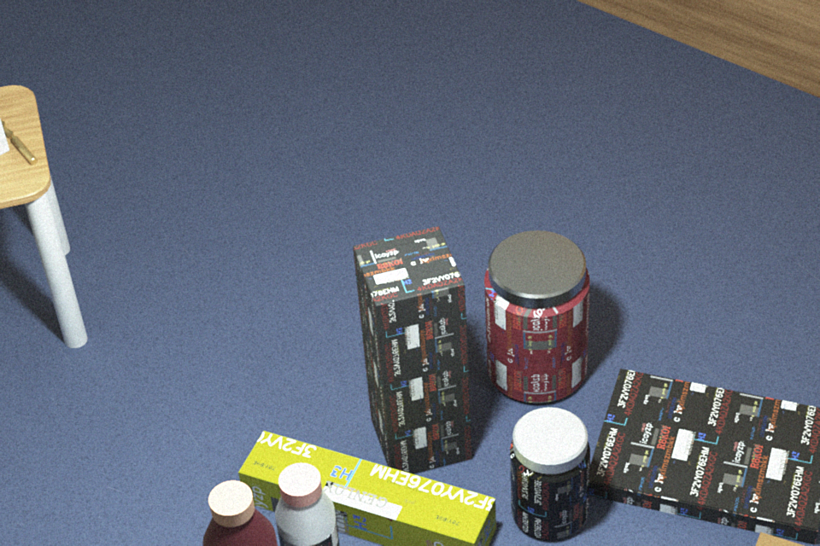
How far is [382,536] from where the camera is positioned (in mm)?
1286

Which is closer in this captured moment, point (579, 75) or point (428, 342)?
point (428, 342)

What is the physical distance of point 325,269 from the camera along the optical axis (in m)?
1.522

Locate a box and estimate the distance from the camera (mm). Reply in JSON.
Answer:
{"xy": [374, 496], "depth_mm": 1279}

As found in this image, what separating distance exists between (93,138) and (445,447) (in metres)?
0.563

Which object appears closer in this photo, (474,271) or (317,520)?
(317,520)

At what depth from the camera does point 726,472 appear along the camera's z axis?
130.6 cm

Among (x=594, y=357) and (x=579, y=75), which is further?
(x=579, y=75)

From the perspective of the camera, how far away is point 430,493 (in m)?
1.278

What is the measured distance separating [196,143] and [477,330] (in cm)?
38.8

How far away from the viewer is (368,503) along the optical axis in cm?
127.4

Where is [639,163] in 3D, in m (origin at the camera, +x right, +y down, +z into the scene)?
(0.222, -0.106, 1.604)

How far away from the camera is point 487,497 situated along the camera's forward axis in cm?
127.2

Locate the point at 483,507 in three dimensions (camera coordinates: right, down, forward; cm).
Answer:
(5.6, 17.9, 126.6)

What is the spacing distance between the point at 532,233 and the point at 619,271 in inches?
6.85

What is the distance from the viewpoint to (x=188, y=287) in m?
1.514

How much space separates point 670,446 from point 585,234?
277mm

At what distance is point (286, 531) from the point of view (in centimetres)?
120.2
